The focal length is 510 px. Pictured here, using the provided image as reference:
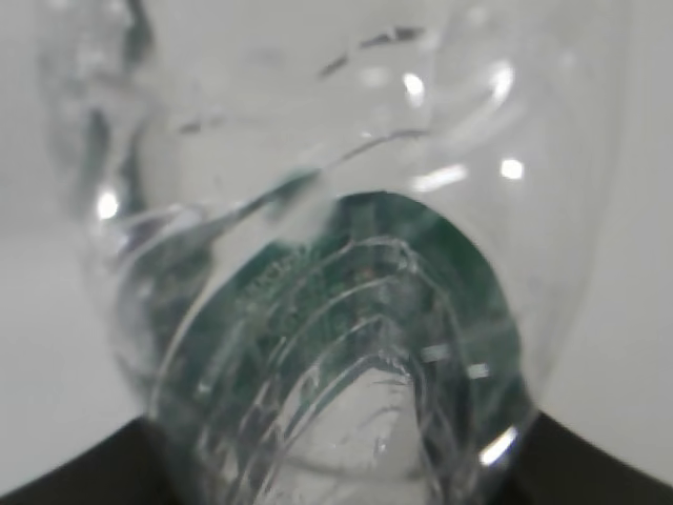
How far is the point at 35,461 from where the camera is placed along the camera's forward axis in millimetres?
248

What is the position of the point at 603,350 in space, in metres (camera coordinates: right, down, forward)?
(0.146, 0.065, 0.288)

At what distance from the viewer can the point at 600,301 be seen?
290mm

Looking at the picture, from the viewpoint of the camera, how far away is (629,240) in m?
0.293

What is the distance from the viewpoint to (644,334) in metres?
0.291

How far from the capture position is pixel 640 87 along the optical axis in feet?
0.972

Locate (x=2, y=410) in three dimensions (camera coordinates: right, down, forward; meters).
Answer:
(-0.148, 0.078, 0.229)

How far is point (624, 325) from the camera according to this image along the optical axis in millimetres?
290

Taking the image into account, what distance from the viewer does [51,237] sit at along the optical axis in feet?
0.717

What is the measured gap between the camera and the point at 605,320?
289 mm

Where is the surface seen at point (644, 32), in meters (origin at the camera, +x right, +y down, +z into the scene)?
(0.175, -0.115, 0.297)

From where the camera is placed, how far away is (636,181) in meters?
0.295
